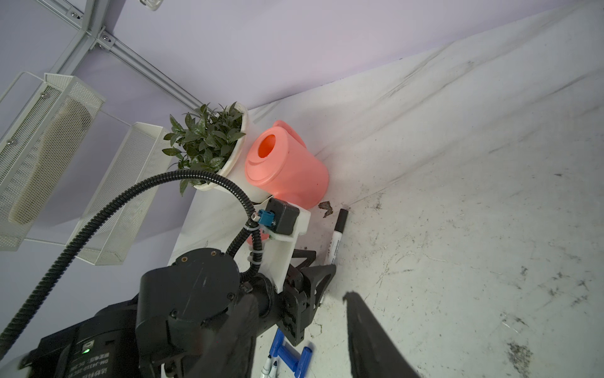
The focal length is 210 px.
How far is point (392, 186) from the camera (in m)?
0.31
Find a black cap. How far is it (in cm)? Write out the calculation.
Position in the image: (343, 215)
Endpoints: (338, 231), (344, 209)
Apparent span = sqrt((344 - 338)^2 + (231 - 209)^2) = 23 px
Real span ≈ 3.4 cm
Depth = focal length * real span / apparent span = 210 * 3.4 / 23 = 31.0 cm
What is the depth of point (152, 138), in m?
0.62
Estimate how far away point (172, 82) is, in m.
0.68
